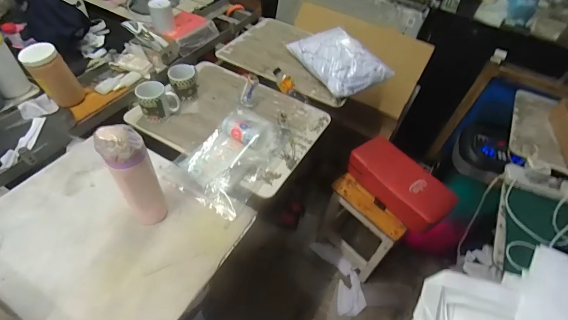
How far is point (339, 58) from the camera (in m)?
1.20
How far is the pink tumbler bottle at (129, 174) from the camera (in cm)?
69.1
